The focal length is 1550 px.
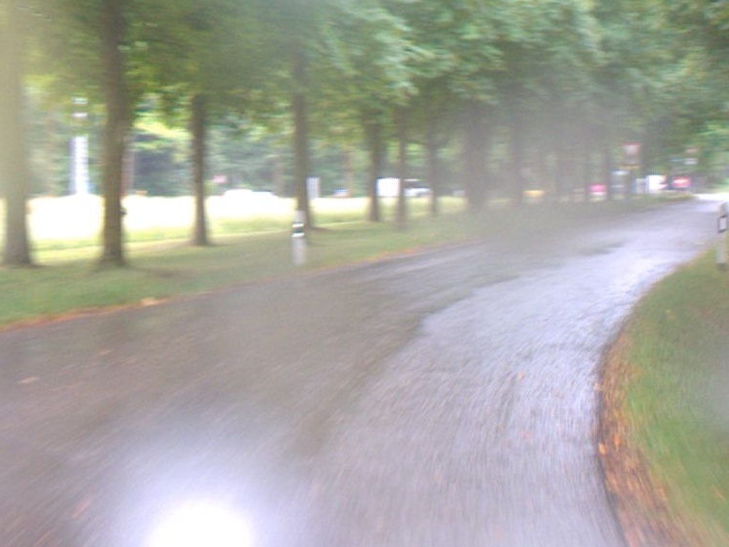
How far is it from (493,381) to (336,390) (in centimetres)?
152

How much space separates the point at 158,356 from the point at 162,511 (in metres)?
5.58

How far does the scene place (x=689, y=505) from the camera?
7.67 metres

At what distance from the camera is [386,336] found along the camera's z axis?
14443mm

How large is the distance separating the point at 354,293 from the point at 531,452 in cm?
1027

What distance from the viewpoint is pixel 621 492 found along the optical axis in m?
8.03

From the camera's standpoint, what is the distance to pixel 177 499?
287 inches

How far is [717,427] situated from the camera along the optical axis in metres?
9.96

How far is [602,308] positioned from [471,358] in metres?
5.08

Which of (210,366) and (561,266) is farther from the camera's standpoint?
(561,266)

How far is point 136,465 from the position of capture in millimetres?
7996

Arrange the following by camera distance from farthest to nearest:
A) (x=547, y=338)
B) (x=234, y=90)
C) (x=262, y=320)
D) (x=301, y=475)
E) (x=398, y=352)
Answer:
(x=234, y=90)
(x=262, y=320)
(x=547, y=338)
(x=398, y=352)
(x=301, y=475)

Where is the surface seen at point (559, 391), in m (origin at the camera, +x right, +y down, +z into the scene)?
(1.39, 0.80, 11.48)

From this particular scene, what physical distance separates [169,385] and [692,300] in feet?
31.6

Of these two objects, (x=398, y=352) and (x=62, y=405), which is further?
(x=398, y=352)

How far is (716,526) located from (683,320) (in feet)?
30.0

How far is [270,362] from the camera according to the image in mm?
12136

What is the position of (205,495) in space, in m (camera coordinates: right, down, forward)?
(-0.76, 1.00, 7.39)

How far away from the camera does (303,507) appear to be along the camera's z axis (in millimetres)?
7165

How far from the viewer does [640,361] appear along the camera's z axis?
12.9m

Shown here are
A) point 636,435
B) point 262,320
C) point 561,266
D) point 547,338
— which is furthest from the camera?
point 561,266

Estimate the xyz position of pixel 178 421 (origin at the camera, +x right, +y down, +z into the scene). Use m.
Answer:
(-1.14, 0.87, 9.59)

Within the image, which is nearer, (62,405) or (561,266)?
(62,405)
